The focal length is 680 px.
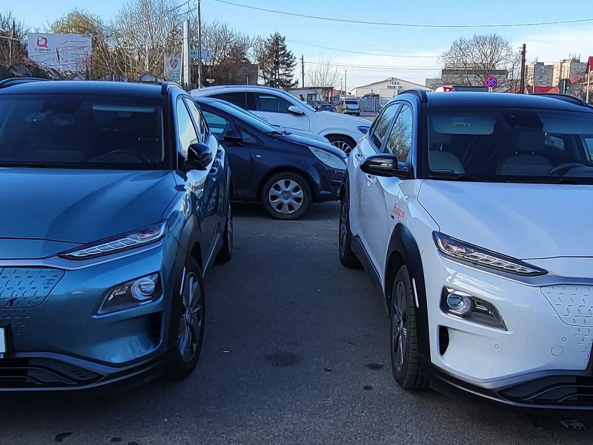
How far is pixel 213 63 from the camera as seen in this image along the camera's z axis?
6435cm

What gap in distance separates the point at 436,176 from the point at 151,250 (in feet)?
5.85

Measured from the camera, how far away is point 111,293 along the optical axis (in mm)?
2905

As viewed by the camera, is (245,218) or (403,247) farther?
(245,218)

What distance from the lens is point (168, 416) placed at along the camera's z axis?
3281 millimetres

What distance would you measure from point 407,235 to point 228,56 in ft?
212

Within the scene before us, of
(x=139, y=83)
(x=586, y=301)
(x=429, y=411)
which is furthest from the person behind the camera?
(x=139, y=83)

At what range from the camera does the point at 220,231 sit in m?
5.58

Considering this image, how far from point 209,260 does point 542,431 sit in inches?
97.6

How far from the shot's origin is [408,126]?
4.67 m

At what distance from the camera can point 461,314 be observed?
9.63ft

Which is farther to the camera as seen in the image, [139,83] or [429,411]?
[139,83]

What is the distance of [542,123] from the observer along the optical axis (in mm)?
4499

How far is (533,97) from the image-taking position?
4.96 metres

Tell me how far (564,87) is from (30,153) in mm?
24998

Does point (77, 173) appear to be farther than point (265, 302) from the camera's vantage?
No

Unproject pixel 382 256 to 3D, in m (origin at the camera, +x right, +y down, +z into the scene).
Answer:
(0.54, 0.21, 4.23)

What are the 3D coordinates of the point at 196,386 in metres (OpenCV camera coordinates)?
(-0.53, 0.87, 3.61)

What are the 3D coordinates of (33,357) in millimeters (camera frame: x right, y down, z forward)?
(-1104, 568, 2841)

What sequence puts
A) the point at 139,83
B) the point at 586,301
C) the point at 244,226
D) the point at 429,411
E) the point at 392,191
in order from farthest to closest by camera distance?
1. the point at 244,226
2. the point at 139,83
3. the point at 392,191
4. the point at 429,411
5. the point at 586,301

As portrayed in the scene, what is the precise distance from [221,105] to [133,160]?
4622 millimetres

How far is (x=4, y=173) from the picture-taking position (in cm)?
373

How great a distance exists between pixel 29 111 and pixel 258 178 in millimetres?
4060
